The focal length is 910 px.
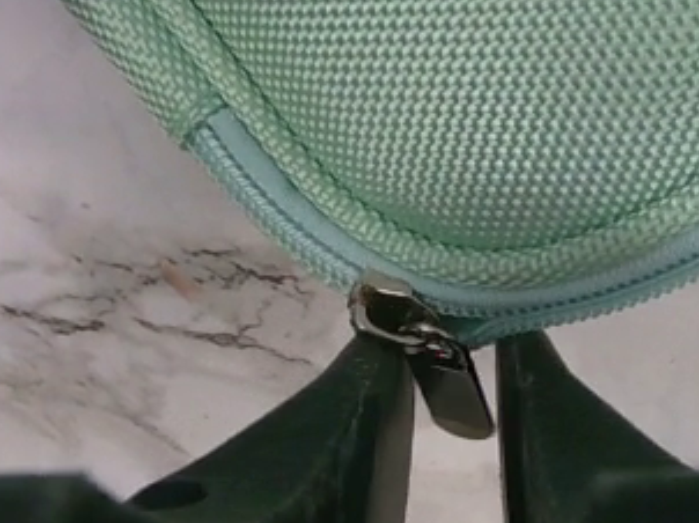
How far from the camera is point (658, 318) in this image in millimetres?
198

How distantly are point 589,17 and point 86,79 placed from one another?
14.9 cm

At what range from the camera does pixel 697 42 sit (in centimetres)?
10.4

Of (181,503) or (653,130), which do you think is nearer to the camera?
(181,503)

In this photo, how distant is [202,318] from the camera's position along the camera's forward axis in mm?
241

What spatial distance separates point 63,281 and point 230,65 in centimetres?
13.5

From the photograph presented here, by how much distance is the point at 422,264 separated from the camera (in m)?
0.130

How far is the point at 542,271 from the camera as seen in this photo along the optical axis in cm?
12.2

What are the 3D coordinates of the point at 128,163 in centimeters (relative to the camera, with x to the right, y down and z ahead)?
(-5.3, -2.4, 23.0)

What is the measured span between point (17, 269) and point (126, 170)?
47mm

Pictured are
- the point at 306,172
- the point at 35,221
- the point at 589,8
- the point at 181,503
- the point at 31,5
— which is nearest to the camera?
the point at 181,503

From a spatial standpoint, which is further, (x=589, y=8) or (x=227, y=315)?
(x=227, y=315)

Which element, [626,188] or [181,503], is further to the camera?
[626,188]

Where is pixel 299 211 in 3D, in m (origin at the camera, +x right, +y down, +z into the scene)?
(-0.007, -0.007, 0.136)

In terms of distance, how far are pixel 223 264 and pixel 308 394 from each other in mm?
128

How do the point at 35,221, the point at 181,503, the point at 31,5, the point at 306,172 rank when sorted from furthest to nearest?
the point at 35,221 > the point at 31,5 > the point at 306,172 > the point at 181,503

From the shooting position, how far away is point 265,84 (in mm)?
133

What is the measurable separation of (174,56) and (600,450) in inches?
3.35

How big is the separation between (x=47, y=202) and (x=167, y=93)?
11.8cm

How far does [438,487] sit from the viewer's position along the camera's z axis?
9.31 inches

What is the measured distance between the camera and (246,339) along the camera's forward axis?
23.9 centimetres

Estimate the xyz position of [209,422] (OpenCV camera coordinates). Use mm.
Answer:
(-36, 43, 254)

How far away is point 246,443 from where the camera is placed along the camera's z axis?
0.095 m
